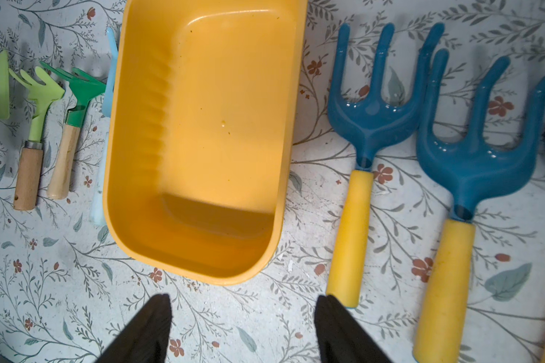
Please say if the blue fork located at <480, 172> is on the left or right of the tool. Right
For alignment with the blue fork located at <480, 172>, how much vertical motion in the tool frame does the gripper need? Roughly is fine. Up: 4 mm
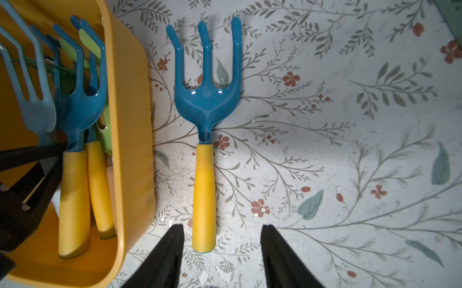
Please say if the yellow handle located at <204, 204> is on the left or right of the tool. Left
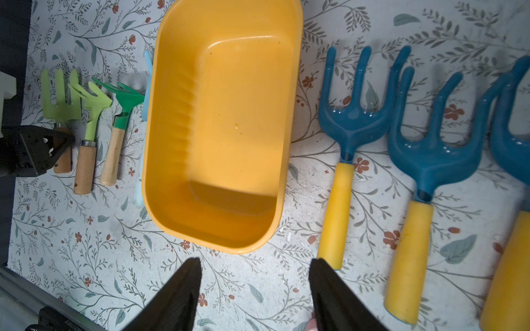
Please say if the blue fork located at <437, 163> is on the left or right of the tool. Right
